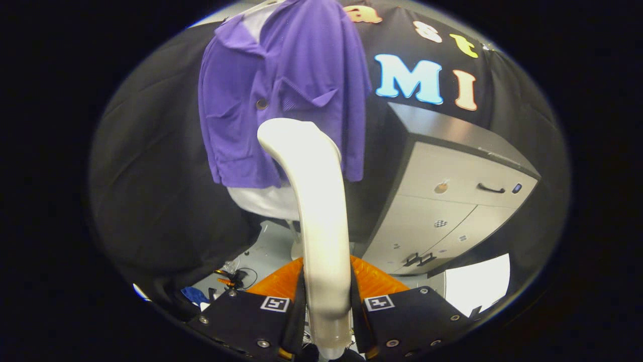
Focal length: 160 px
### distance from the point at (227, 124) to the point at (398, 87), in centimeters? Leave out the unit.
76.2

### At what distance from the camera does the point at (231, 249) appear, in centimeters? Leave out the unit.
108.2

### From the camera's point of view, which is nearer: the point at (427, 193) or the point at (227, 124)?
point at (227, 124)

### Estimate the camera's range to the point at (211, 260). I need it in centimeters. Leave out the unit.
90.6

